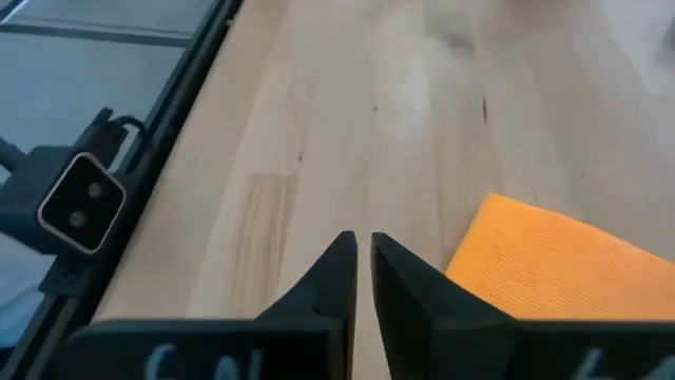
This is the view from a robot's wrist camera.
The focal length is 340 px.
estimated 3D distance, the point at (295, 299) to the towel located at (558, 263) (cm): 19.5
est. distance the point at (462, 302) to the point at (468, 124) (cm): 21.8
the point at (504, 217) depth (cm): 20.8
